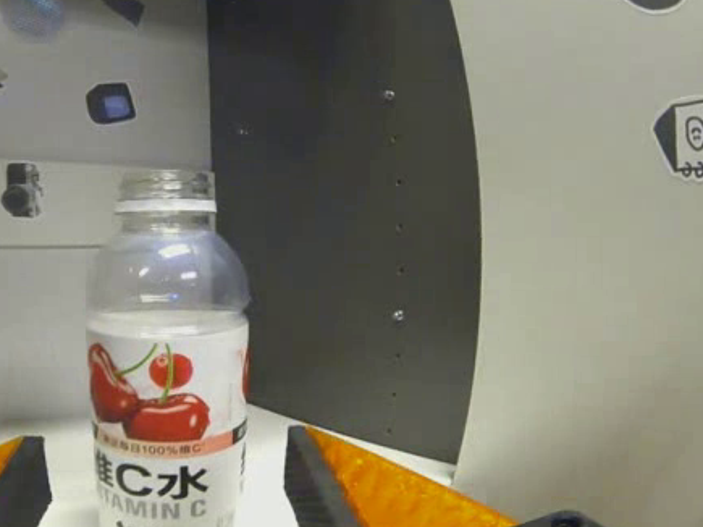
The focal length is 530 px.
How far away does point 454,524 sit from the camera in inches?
4.14

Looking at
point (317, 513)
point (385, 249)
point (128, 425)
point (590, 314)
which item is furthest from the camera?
point (385, 249)

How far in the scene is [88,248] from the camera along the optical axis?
0.44 m

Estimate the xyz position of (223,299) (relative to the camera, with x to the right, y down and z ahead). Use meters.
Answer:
(-0.047, 0.016, 0.187)

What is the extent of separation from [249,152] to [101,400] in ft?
1.17

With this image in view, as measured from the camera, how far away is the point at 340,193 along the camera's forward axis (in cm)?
40.4

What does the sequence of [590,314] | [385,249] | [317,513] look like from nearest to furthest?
[317,513] < [590,314] < [385,249]

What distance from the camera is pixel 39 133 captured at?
0.40 meters

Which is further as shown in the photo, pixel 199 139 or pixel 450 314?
pixel 199 139

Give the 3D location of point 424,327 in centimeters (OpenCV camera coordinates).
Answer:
(5.2, 4.9, 35.5)

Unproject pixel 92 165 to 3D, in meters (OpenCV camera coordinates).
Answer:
(-0.245, -0.106, 0.441)

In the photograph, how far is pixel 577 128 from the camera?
0.848 feet

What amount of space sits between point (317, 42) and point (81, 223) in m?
0.29

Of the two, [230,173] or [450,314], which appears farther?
[230,173]

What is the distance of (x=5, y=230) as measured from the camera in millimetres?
376

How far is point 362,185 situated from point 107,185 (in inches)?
9.96

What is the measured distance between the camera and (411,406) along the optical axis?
1.183ft

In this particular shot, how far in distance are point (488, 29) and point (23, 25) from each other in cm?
41.7

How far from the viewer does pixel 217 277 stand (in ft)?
0.62

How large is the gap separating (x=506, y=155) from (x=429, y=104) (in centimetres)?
8.1

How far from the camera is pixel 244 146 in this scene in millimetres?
481

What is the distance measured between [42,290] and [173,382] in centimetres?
32.2
